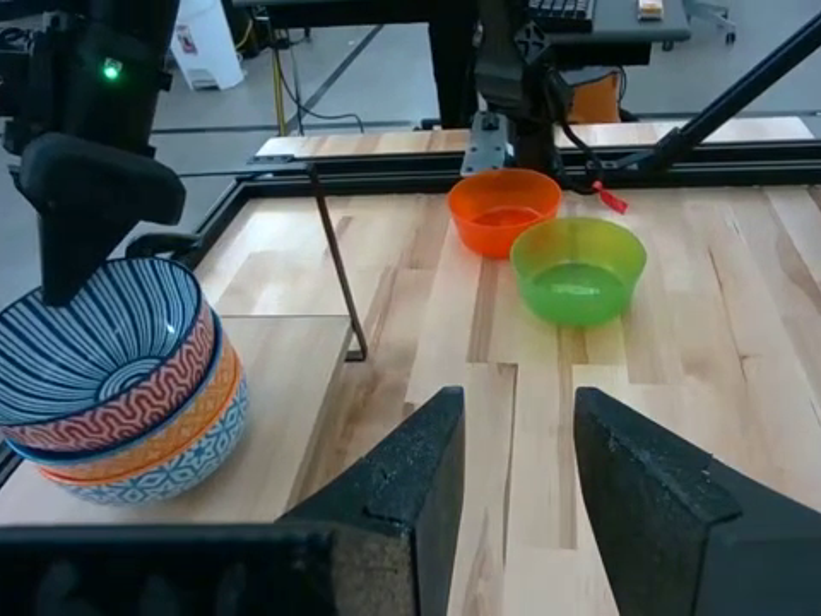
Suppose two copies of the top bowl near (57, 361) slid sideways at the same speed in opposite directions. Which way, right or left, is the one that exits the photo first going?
Left
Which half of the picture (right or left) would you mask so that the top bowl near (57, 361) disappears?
Left
